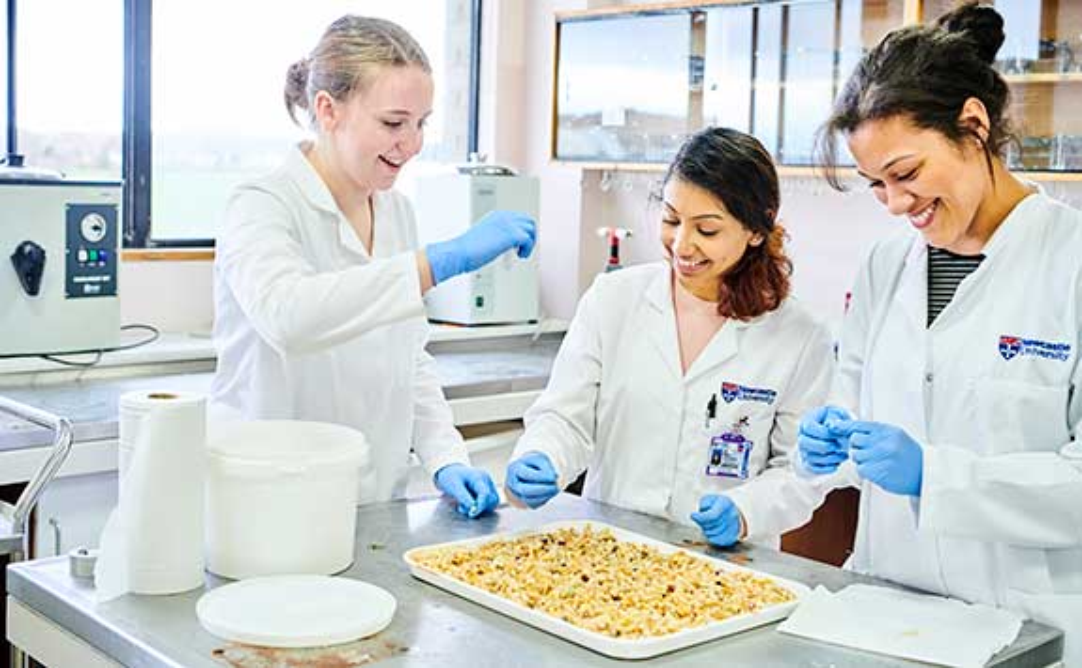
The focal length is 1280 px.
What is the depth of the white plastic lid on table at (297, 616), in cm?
142.9
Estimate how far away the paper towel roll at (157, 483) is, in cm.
149.9
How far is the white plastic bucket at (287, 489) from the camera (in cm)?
156.6
